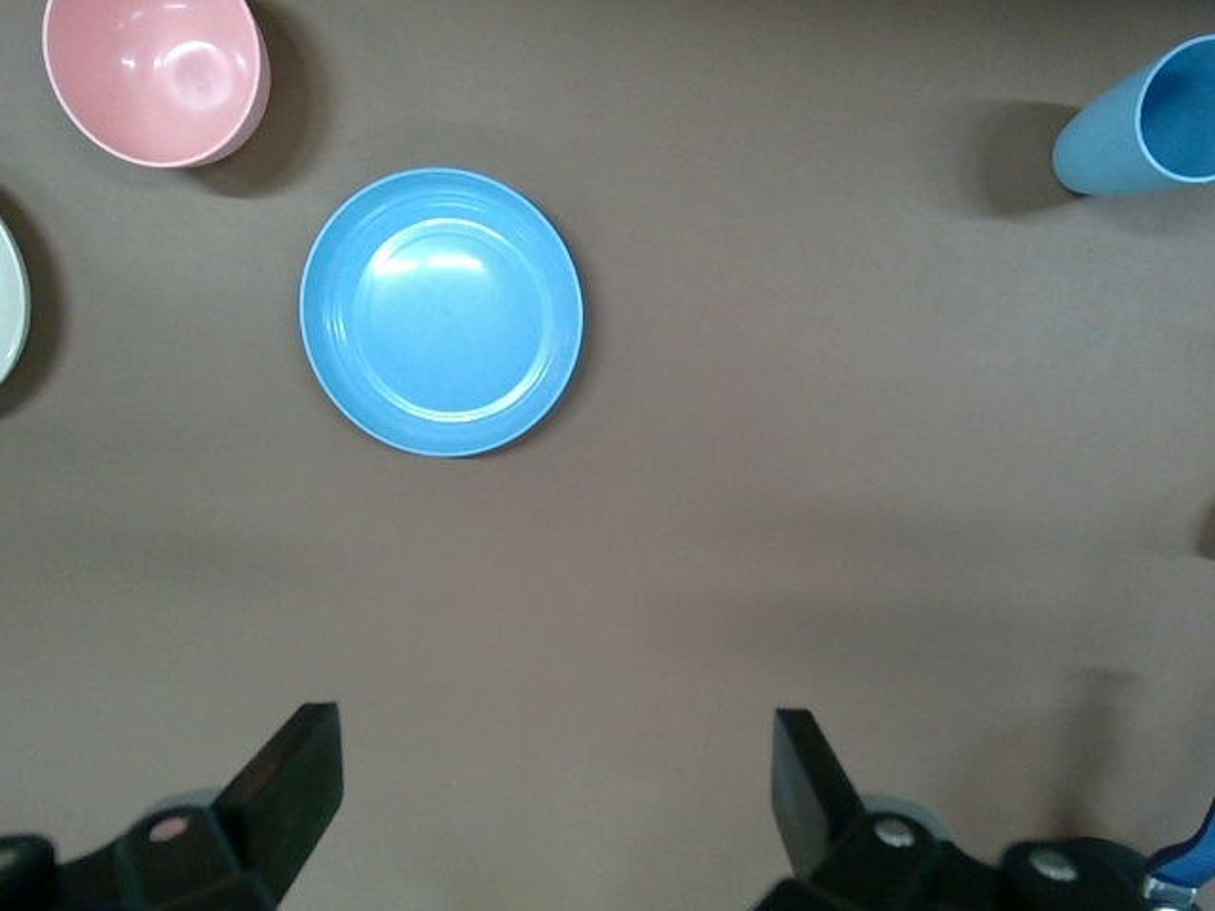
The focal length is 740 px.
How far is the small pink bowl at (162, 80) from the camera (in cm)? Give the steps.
True size ~ 13.5 cm
Opposite edges: (52, 83), (268, 83)
Size in pixels = 268 - 52 = 216 px
Distance from the camera = focal length * true size / size in pixels = 740 * 13.5 / 216 = 46.2 cm
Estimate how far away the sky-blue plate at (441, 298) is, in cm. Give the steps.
True size ~ 19.9 cm
Opposite edges: (441, 169), (441, 456)
Size in pixels = 456 - 169 = 287 px
Distance from the camera = focal length * true size / size in pixels = 740 * 19.9 / 287 = 51.3 cm
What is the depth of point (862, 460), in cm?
54.7
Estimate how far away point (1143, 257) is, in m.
0.521
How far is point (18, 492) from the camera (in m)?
0.560
